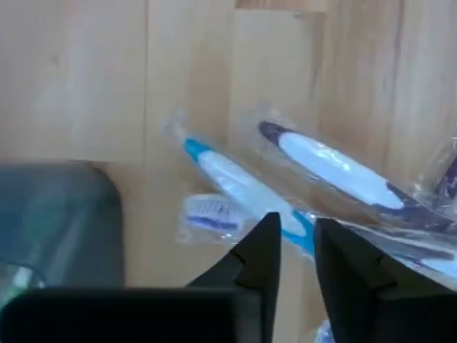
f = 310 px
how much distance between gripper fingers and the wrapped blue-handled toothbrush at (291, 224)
3.2 cm
